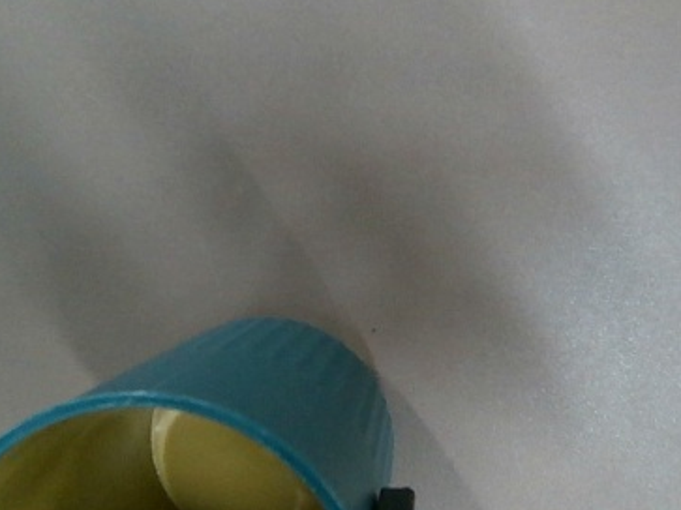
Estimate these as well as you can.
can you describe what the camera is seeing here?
a round, hollow cup-like object, blue-green outside and yellow inside, sits at the bottom left, partly cut off by the frame. a small dark thing pokes in beside it at the bottom edge. the rest is a plain pale grey surface with soft shadows across it.
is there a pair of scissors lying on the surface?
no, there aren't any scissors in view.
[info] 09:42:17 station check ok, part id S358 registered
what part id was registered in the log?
S358
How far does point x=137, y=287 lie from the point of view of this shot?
24.0cm.
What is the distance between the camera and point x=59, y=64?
23.8cm.
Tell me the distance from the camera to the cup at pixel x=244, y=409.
13.5cm.
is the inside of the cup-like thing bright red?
no, the inside is yellow.
